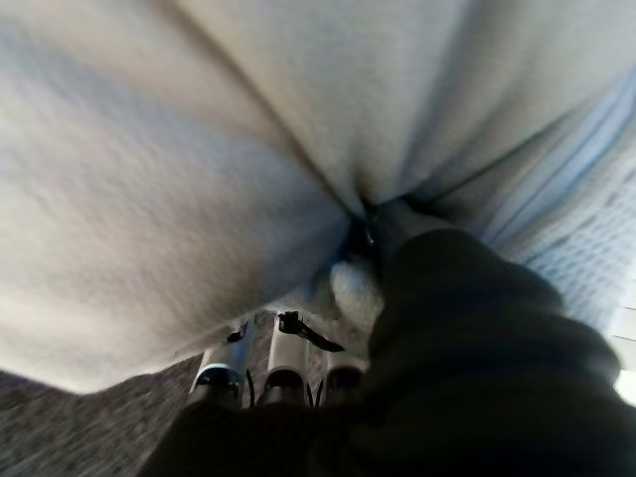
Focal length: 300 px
The point at x=540, y=355 lies at roughly 4.4 cm from the camera.
The point at x=309, y=295 lies at roughly 9.6 cm from the camera.
A straight line from the point at x=309, y=295 to the point at x=540, y=355 would be 6.2 cm long.
